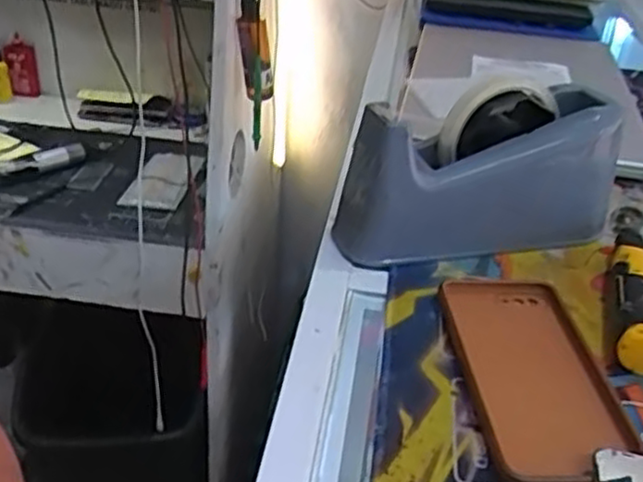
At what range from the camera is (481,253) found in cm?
50.9

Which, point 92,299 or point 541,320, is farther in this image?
point 92,299

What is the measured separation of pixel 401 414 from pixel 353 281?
0.13m

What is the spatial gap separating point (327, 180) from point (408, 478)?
113.8 cm

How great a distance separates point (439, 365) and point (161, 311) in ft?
2.30

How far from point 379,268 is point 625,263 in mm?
158

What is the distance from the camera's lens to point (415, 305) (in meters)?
0.46

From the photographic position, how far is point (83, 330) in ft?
3.55

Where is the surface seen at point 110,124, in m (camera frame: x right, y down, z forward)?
(-0.367, -0.203, 1.267)

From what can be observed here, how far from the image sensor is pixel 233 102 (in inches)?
39.07

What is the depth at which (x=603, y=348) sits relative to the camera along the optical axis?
0.43 meters

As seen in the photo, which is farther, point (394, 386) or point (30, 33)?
point (30, 33)

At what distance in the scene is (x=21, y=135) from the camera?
1.23 metres

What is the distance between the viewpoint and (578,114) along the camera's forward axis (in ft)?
1.62

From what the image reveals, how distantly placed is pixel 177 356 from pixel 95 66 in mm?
527

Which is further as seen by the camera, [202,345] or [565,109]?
[202,345]

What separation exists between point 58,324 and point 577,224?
80.3cm

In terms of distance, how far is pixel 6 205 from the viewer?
105.0cm

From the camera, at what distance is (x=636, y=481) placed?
0.33m

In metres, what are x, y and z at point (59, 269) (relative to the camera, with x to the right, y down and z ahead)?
(-0.369, 0.040, 1.031)

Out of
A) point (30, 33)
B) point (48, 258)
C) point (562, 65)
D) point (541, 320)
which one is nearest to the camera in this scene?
point (541, 320)

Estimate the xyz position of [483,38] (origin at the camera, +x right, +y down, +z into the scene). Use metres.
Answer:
(0.195, -0.244, 0.875)

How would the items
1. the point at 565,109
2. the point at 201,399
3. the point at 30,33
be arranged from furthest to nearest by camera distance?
the point at 30,33 → the point at 201,399 → the point at 565,109
